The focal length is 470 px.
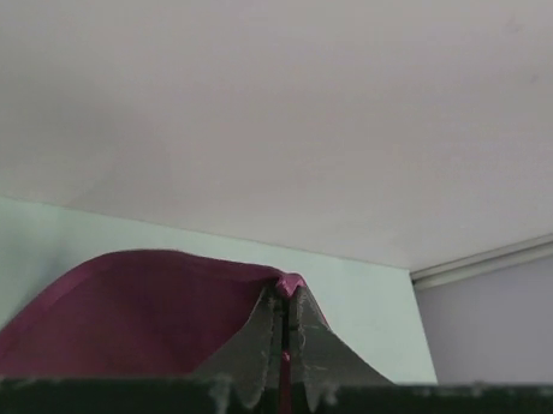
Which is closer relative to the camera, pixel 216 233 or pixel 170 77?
pixel 170 77

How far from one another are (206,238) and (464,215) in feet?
0.82

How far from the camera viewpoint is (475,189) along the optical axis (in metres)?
0.35

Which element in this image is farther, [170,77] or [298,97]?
[298,97]

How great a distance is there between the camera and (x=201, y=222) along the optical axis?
0.30m

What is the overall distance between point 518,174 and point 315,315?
278mm

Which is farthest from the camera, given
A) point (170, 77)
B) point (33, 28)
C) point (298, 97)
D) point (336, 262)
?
point (336, 262)

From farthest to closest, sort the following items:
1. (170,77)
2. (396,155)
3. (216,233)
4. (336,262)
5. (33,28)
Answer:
(336,262)
(216,233)
(396,155)
(170,77)
(33,28)

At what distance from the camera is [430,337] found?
0.72 m

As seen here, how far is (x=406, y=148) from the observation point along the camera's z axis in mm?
251

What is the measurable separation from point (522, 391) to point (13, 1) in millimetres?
134

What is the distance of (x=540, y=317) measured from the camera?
0.65m

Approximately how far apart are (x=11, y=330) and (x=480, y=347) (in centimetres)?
66.5

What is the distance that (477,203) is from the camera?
1.301 ft

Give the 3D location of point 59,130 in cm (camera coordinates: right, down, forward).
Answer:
(-7.8, -2.8, 17.4)

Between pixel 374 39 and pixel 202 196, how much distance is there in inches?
5.35

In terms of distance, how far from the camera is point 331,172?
263mm

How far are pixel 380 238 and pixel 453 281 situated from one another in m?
0.33

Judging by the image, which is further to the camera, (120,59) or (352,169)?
(352,169)

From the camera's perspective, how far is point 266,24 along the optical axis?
142 mm

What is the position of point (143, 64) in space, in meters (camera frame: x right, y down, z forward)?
(-0.041, -0.044, 0.148)

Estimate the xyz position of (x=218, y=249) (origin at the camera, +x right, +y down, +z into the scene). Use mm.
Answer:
(-41, 29, 329)

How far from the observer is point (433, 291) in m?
0.74
